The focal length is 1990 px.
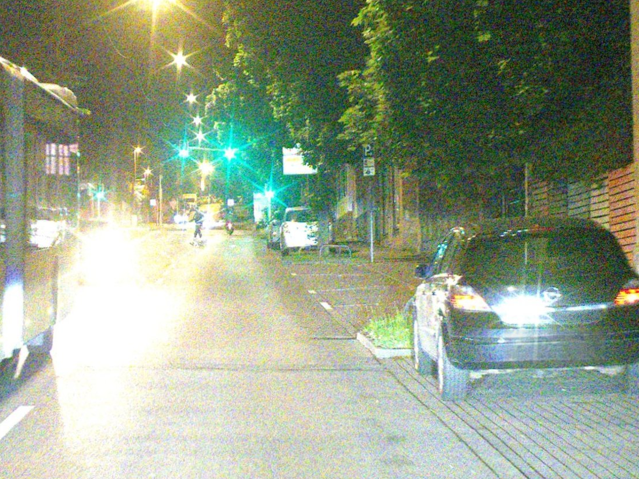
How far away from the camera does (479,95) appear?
21.5 meters

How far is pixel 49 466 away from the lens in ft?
40.3

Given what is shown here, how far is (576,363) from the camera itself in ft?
51.0

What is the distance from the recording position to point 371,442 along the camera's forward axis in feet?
44.4

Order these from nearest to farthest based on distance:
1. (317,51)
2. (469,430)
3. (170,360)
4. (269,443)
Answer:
(269,443) → (469,430) → (170,360) → (317,51)

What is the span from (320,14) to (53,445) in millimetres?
45241

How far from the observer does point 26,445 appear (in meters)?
13.4

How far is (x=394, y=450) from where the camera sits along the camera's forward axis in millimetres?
13082

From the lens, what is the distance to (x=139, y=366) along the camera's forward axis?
20255mm

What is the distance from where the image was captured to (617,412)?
15416 mm

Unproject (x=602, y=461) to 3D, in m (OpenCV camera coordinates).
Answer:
(1.76, 1.37, 12.42)

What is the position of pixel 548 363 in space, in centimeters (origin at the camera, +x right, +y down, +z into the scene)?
(178, 96, 1554)

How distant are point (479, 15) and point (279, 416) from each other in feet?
25.4

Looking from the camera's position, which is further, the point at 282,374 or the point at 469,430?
the point at 282,374

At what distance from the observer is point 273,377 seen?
62.3 feet

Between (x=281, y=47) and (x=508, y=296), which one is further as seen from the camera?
(x=281, y=47)

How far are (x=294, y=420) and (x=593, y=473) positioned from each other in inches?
144

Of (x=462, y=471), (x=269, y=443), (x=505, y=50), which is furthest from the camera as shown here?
(x=505, y=50)

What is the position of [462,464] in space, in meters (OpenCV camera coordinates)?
(0.90, 1.40, 12.46)

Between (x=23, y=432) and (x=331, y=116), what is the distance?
40.8 m

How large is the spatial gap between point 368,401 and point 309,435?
273cm

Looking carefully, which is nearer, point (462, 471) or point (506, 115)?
point (462, 471)

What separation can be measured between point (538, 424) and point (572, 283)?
1.50 m
